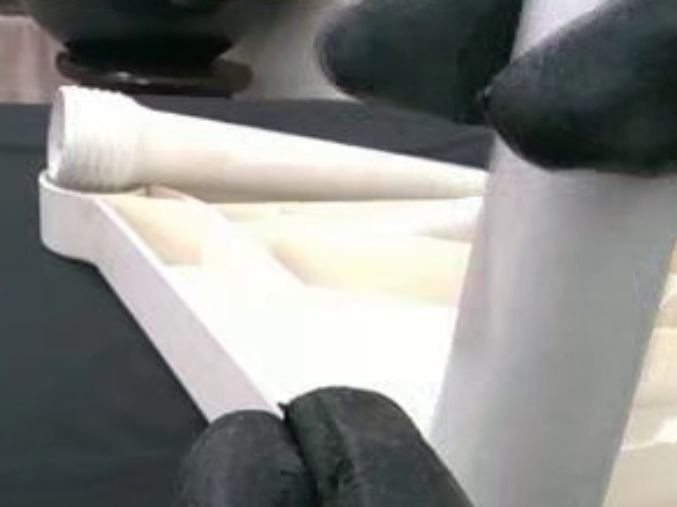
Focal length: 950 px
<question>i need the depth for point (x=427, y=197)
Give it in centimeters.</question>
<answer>~50 cm</answer>
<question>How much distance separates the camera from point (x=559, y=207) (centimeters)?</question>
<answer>~15 cm</answer>
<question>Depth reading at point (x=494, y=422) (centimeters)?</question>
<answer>~16 cm</answer>
